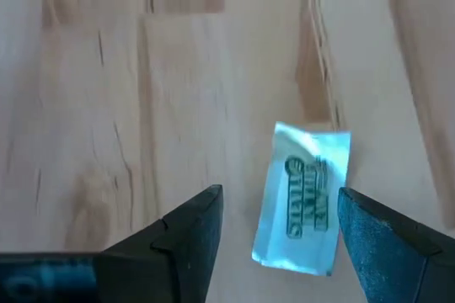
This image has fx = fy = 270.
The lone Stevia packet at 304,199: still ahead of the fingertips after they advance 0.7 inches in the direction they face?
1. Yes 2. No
2
